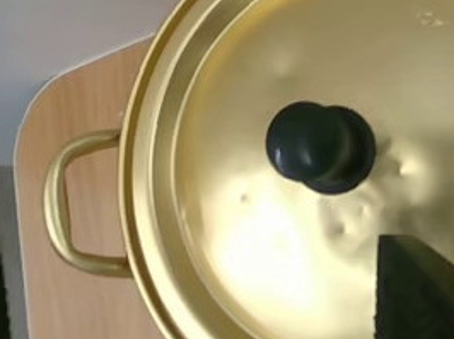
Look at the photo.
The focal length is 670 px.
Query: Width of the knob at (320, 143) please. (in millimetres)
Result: 33 millimetres
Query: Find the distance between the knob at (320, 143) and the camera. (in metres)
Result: 0.190 metres
